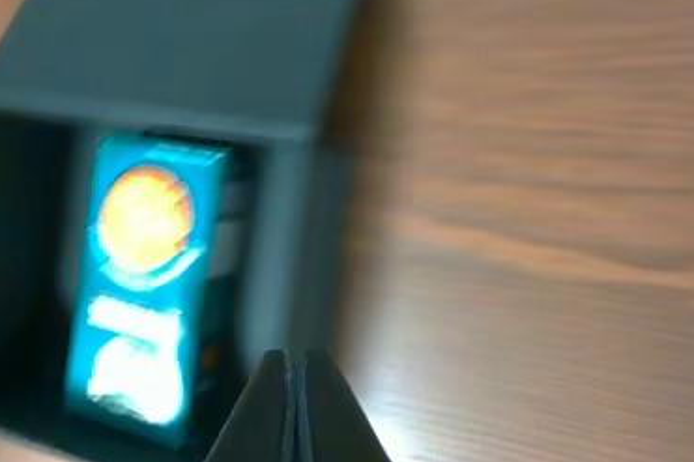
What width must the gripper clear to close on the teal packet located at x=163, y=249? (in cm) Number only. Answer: 8.6
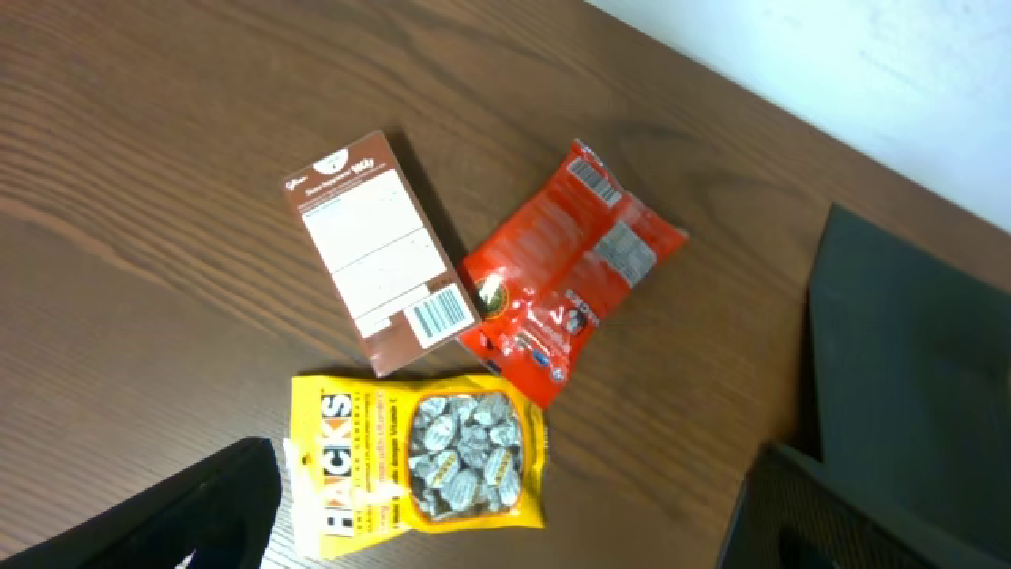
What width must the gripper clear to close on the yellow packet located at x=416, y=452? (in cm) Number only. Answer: 9.1
